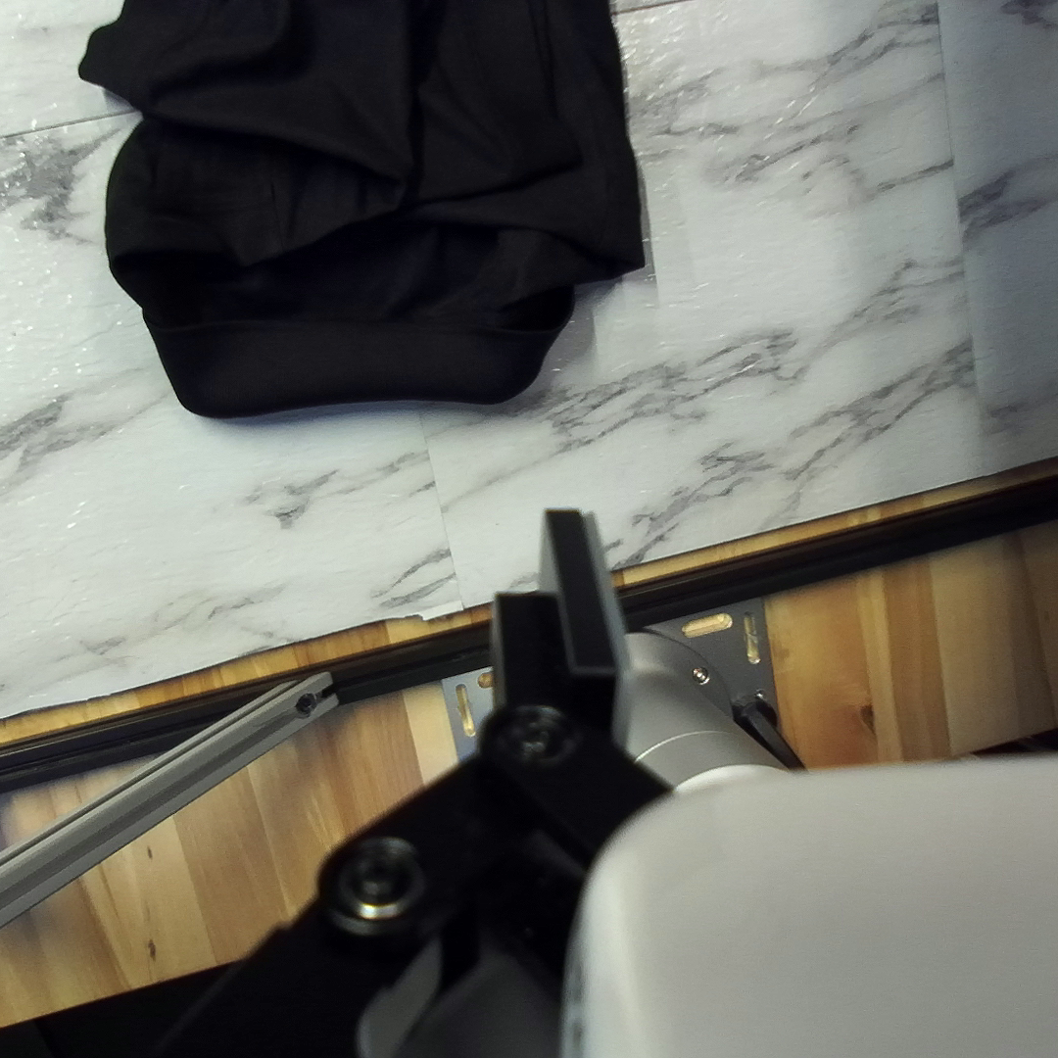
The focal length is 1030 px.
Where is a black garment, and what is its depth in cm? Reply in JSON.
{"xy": [373, 177], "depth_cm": 48.0}
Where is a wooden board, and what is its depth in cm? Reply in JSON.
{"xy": [948, 651], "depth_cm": 61.1}
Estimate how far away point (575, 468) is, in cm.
55.0
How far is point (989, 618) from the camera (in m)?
0.611
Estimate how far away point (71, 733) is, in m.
0.533
